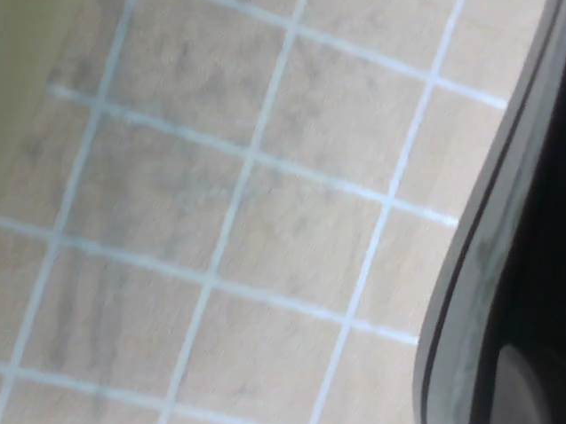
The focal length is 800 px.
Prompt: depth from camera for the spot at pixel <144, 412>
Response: 0.252 metres

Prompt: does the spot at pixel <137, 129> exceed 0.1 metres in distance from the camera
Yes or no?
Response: yes

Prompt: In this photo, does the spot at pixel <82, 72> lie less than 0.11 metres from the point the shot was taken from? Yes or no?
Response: no

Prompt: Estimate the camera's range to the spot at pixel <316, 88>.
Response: 0.255 metres

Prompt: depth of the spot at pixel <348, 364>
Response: 0.270 metres

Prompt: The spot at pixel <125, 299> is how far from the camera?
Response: 0.246 metres

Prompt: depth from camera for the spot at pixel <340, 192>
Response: 0.262 metres

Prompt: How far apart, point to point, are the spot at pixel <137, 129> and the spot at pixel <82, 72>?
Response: 0.023 metres

